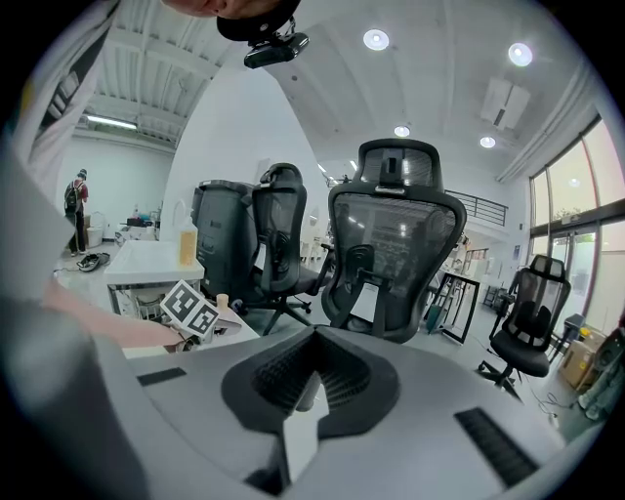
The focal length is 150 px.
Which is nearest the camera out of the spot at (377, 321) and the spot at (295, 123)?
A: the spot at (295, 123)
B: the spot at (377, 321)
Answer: B
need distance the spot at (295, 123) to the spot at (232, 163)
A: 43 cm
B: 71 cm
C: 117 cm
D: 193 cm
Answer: D
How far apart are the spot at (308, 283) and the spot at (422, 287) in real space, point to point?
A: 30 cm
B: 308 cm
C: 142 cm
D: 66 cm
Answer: D
